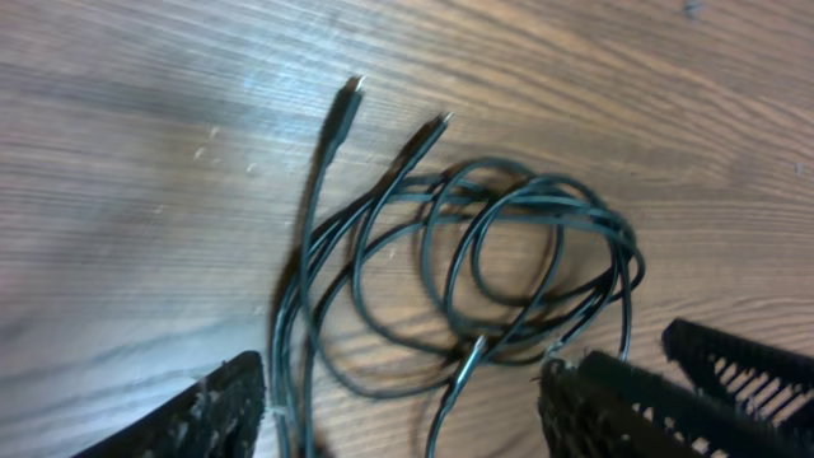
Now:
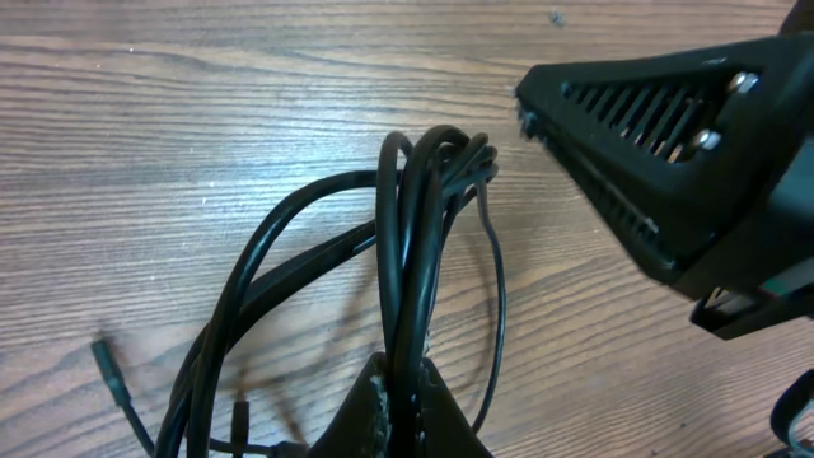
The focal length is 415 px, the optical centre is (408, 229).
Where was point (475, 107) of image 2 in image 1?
[567, 100]
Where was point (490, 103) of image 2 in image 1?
[586, 100]
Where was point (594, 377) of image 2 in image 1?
hidden
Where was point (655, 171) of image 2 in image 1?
moved
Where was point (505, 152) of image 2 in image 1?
[582, 164]
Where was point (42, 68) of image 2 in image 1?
out of view
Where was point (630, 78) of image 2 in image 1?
moved
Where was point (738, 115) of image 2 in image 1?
moved
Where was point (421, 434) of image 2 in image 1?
on the gripper
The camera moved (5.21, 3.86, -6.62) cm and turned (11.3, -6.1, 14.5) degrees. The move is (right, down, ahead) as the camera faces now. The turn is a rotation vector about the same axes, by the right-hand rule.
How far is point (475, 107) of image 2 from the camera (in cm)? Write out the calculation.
In image 1: (567, 100)
Lens distortion: small
Without the rotation = (567, 100) rotated by (-11.3, 6.1, -14.5) degrees = (582, 141)
Shift in x = 582 − 475 = 107 px
Pixels from centre = 582 − 408 = 174 px
Depth = (focal length × move right − pixels from centre × move ahead) / shift = (415 × 5.21 − 174 × (-6.62)) / 107 = (2162.15 − (-1151.88)) / 107 = 3314.03 / 107 = 31.0 cm
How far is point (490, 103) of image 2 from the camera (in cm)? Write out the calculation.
In image 1: (586, 100)
Lens distortion: small
Without the rotation = (586, 100) rotated by (-11.3, 6.1, -14.5) degrees = (601, 136)
Shift in x = 601 − 490 = 111 px
Pixels from centre = 601 − 408 = 193 px
Depth = (focal length × move right − pixels from centre × move ahead) / shift = (415 × 5.21 − 193 × (-6.62)) / 111 = (2162.15 − (-1277.66)) / 111 = 3439.81 / 111 = 31.0 cm
